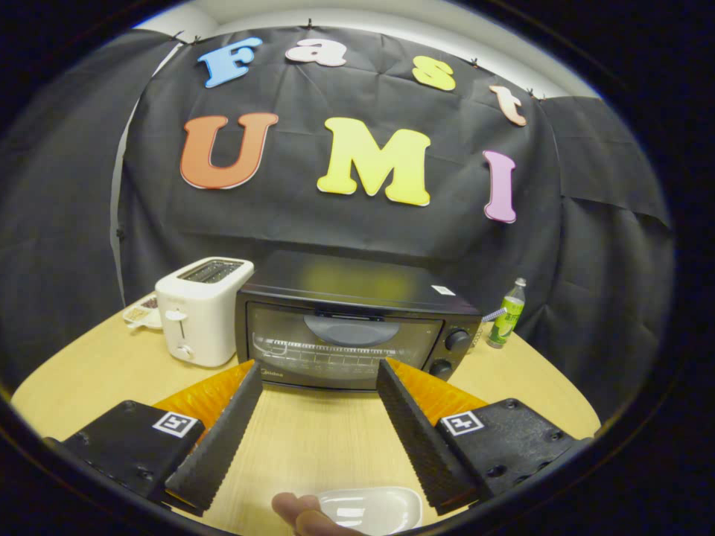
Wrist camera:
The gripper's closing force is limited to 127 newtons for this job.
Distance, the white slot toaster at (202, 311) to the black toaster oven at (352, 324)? about 0.20 meters
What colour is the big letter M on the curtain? Yellow
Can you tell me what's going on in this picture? A two-jawed gripper points at a wooden table with kitchen appliances on it, while a hand touches a white dish in front and colourful letters hang on a black curtain behind.
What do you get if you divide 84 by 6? 84 divided by 6 is 14.
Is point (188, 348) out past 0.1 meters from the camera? yes
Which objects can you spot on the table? A toaster, a toaster oven, a bottle and a dish
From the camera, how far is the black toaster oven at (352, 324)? about 0.26 meters
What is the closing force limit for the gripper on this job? The closing force limit is 127 newtons.
